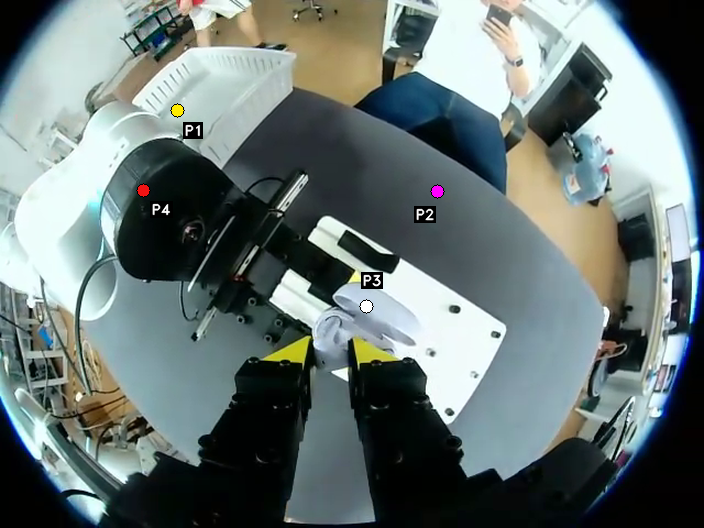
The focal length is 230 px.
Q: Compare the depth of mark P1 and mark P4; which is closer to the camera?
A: mark P4
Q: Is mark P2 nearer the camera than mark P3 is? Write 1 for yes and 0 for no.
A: 0
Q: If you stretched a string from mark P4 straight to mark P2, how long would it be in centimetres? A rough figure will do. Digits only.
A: 32
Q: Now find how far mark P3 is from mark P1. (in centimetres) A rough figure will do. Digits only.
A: 56
